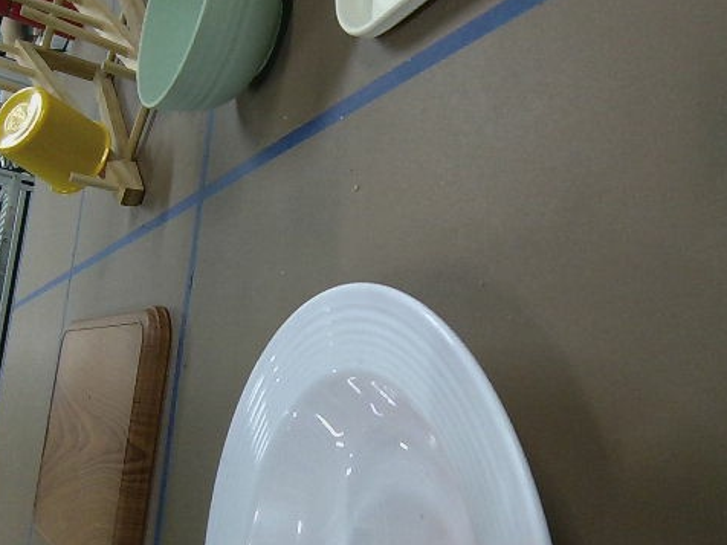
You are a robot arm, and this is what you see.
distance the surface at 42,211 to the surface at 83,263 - 34.6 cm
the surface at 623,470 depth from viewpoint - 18.4 cm
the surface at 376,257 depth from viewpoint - 30.6 cm
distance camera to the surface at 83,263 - 79.4 cm
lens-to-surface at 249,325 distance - 40.3 cm
